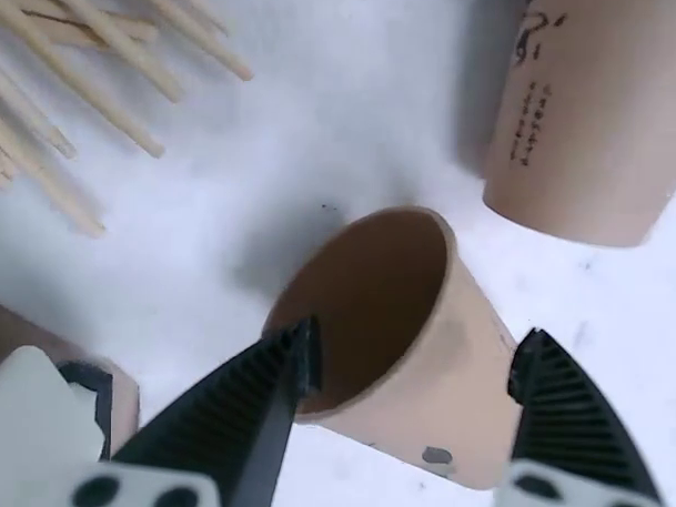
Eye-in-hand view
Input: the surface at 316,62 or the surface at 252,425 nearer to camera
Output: Between the surface at 316,62 and the surface at 252,425, the one more in the foreground is the surface at 252,425.
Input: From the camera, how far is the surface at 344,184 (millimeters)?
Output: The camera is separated from the surface at 344,184 by 181 millimetres.
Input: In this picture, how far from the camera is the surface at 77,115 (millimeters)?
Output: Relative to the camera, the surface at 77,115 sits at a depth of 159 millimetres.
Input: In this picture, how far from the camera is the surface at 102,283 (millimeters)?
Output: The surface at 102,283 sits 179 millimetres from the camera.
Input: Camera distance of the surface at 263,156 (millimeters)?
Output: The surface at 263,156 sits 172 millimetres from the camera.
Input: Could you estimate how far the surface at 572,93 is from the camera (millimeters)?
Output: In camera coordinates, the surface at 572,93 has a depth of 136 millimetres.
